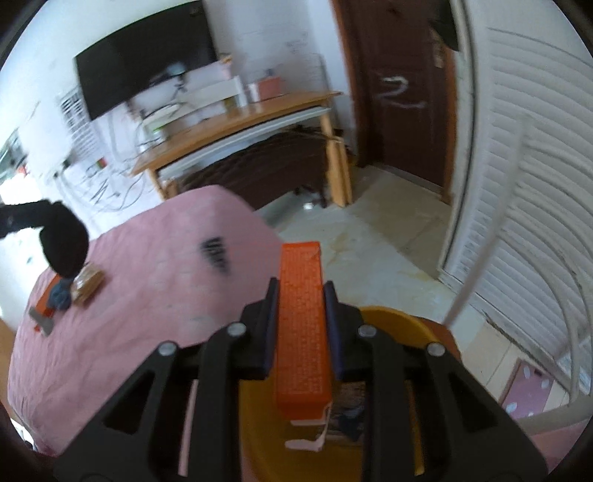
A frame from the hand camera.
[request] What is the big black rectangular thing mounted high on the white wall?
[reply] A flat screen, like a TV
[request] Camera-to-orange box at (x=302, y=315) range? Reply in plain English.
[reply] That's 9.9cm.
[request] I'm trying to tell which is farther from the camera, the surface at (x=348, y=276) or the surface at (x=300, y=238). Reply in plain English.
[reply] The surface at (x=300, y=238) is farther.
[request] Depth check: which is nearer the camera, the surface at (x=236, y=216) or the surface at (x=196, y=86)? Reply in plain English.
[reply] The surface at (x=236, y=216) is closer.
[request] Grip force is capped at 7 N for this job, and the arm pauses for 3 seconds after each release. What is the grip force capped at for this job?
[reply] The grip force is capped at 7 N.
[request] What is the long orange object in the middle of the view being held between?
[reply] The two black gripper fingers
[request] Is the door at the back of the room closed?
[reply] Yes, it's closed.
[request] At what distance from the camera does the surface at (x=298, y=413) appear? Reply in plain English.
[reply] It's about 7.8cm away.
